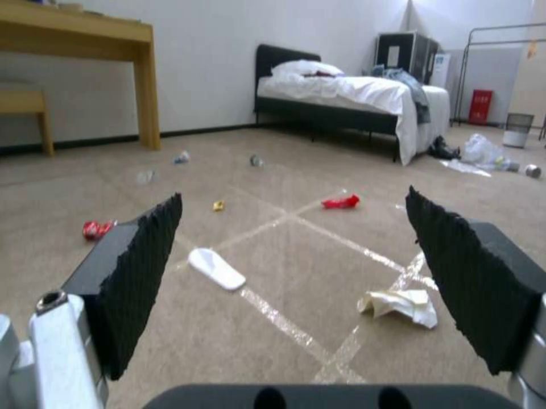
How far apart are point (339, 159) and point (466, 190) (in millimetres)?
1014

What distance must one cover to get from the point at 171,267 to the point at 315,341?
0.565 meters

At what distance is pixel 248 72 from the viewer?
3670 millimetres

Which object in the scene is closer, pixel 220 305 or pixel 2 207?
pixel 220 305

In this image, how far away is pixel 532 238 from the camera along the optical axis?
4.605ft

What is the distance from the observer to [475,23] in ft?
18.896

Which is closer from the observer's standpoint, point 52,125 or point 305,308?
point 305,308

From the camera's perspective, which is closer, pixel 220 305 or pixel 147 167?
pixel 220 305

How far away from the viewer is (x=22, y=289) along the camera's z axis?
87.7 centimetres

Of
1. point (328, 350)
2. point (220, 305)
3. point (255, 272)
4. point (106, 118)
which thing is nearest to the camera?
point (328, 350)

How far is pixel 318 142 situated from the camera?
3290 millimetres

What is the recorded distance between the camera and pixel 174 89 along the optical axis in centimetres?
296.9

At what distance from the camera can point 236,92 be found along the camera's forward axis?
3.571 m

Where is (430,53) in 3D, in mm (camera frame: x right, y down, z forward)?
(3435, -2477, 6033)

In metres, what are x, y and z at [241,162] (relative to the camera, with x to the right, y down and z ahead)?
(-0.273, -0.258, 2.322)

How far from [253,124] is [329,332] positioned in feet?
10.815

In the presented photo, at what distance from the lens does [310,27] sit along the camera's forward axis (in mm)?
4415

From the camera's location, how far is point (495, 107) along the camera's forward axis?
5.776 m

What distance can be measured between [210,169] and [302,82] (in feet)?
5.724

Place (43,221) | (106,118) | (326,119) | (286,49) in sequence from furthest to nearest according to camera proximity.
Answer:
(286,49), (326,119), (106,118), (43,221)

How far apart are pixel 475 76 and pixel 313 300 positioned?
6911mm

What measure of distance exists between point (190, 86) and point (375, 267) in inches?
105.22

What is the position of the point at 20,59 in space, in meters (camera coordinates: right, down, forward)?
(-1.916, -0.816, 2.082)
